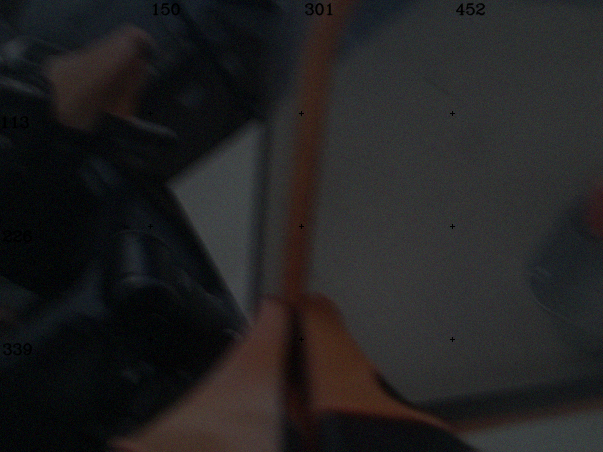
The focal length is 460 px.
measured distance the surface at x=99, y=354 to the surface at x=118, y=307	10.5 cm
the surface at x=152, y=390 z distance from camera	54.7 cm
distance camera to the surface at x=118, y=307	45.4 cm
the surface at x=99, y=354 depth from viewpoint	52.3 cm
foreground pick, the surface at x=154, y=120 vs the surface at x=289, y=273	the surface at x=289, y=273
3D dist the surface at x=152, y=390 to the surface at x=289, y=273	50.7 cm
